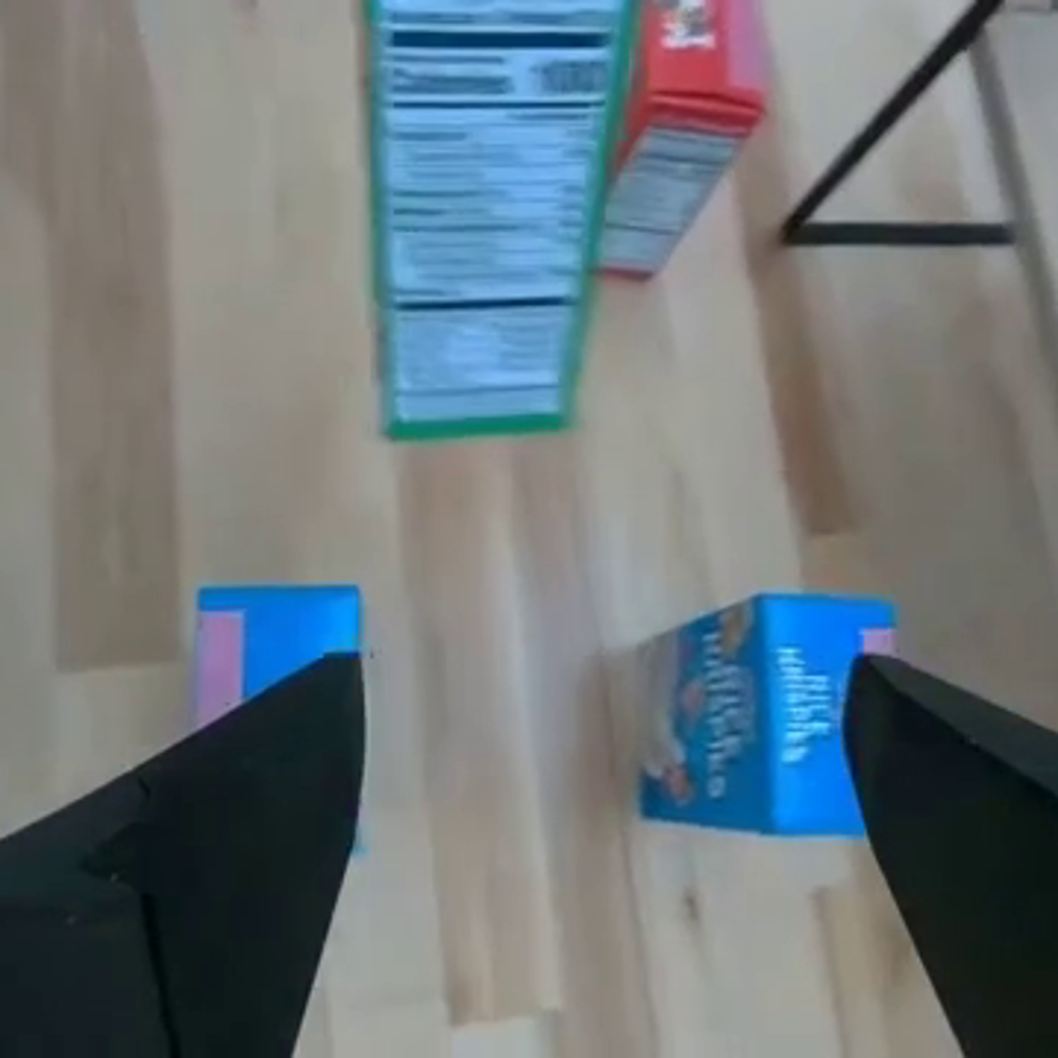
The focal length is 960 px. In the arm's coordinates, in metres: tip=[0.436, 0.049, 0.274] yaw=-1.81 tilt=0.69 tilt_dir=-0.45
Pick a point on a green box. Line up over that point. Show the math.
Green box: at (495, 72)
Where the gripper would land: (427, 797)
Offset right in the image ≈ -0.014 m (as if seen from straight overhead; perspective puts the point's pixel right of the landing spot)
Offset up in the image ≈ 0.095 m
Image right, in the arm's axes = (cos(yaw), sin(yaw)) = (cos(-1.81), sin(-1.81)) = (-0.237, -0.972)
Image up, in the arm's axes = (-sin(yaw), cos(yaw)) = (0.972, -0.237)
Move = offset right * image right + offset up * image up = -0.014 * (-0.237, -0.972) + 0.095 * (0.972, -0.237) = (0.096, -0.009) m
Target = tip + move = (0.436, 0.049) + (0.096, -0.009) = (0.532, 0.040) m
Distance to move = sqrt(0.096^2 + (-0.009)^2) = 0.096 m
Already lined up (within 0.02 m)? 0.096 >= 0.02, so no
